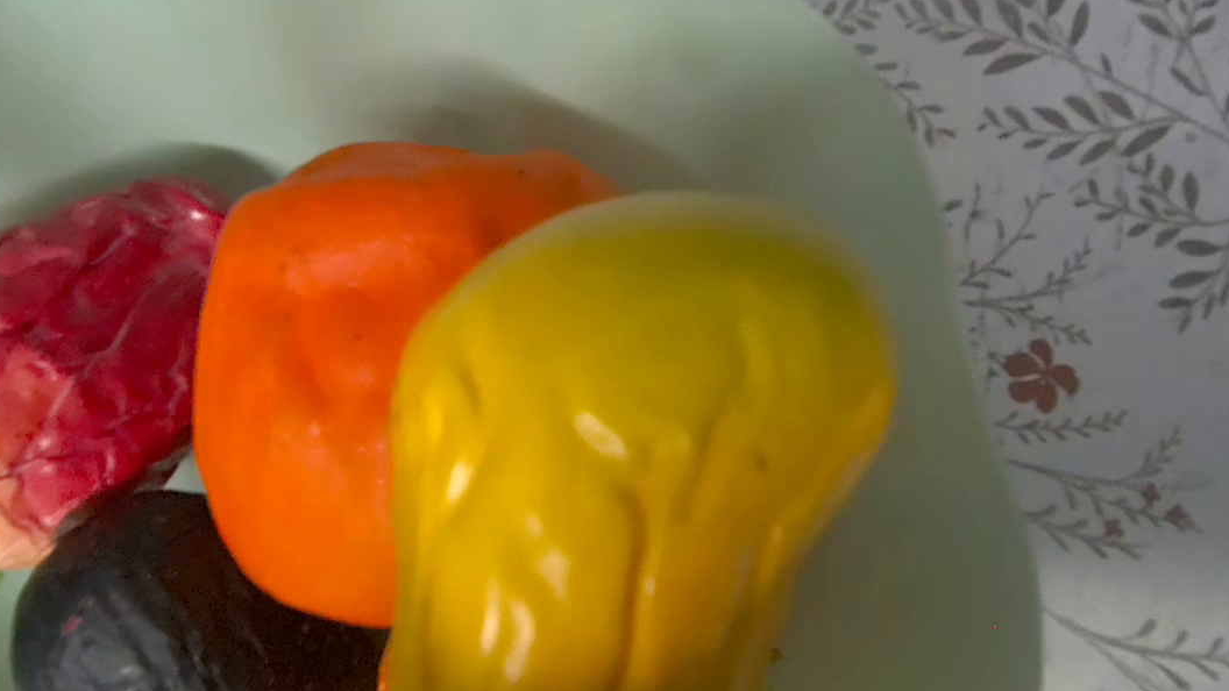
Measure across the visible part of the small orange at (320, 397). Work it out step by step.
Actual size ~ 6.2 cm
Opposite edges: (236, 558), (451, 149)
Size in pixels = sqrt((451 - 236)**2 + (558 - 149)**2) = 462 px
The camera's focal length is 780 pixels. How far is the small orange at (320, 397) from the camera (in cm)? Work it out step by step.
Depth = focal length * actual size / size in pixels = 780 * 6.2 / 462 = 10.5 cm
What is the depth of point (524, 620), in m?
0.068
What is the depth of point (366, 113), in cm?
15.2
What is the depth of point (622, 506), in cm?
6.9
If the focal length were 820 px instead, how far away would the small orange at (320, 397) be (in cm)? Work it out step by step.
Depth = focal length * actual size / size in pixels = 820 * 6.2 / 462 = 11.0 cm
